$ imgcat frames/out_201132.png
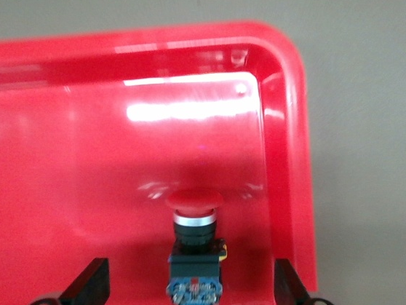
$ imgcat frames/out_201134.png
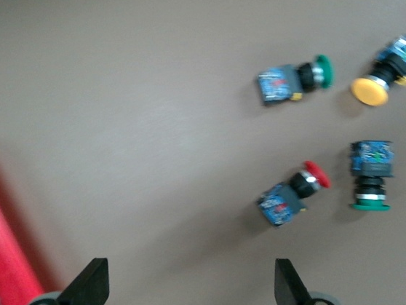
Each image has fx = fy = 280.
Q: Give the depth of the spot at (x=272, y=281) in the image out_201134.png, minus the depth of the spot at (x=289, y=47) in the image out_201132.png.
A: 6.0 in.
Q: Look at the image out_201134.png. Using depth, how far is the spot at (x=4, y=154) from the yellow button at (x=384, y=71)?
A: Approximately 17.0 in.
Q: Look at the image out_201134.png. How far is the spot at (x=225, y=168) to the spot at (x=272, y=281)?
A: Approximately 5.7 in.
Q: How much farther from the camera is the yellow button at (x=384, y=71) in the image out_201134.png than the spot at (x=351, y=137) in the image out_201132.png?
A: 4.0 in.
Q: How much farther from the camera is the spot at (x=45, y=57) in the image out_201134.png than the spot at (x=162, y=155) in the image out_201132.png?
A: 4.6 in.
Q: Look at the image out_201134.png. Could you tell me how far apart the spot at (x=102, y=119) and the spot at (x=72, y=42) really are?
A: Approximately 3.7 in.
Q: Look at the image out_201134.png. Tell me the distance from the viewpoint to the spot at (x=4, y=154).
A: Approximately 12.6 in.
